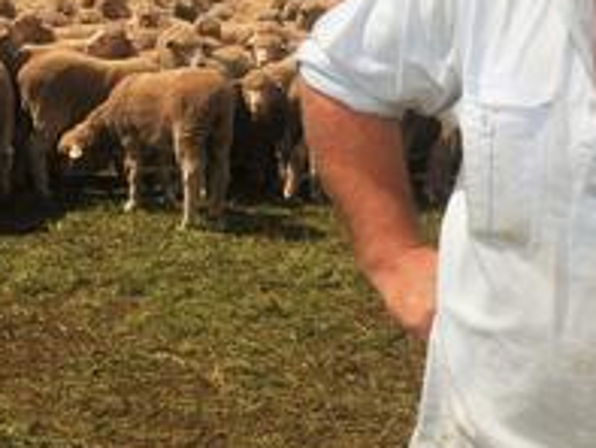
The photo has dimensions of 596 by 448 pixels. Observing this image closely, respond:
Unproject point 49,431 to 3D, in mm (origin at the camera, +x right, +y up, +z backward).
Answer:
(-1246, -1045, -7506)

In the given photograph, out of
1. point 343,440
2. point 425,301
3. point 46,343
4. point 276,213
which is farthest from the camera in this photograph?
point 276,213

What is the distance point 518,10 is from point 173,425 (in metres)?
5.62

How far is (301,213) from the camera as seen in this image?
41.9 ft

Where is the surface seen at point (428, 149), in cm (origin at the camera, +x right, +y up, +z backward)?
(134, 76, -1449)

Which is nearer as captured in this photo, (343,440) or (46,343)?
(343,440)

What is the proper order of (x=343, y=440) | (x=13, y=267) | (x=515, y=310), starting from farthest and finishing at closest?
(x=13, y=267), (x=343, y=440), (x=515, y=310)

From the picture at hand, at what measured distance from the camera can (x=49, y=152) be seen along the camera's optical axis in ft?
45.1

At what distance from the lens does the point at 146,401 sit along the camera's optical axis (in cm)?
796

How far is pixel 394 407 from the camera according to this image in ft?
25.4

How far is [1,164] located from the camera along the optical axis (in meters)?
13.1

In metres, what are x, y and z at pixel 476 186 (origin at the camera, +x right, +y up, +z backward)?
(0.28, 0.06, -2.17)

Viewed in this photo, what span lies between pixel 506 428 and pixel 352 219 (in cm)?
65

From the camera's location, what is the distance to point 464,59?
7.51 ft

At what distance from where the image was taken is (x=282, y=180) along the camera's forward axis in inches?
547

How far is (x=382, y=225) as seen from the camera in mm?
2666

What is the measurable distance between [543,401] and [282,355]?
6.56 meters

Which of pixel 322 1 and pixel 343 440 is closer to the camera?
pixel 343 440

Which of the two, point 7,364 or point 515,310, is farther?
point 7,364

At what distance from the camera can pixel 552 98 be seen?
2.11 m

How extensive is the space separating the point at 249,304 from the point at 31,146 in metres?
4.45

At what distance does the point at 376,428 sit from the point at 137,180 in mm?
5870

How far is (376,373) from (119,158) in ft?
19.2
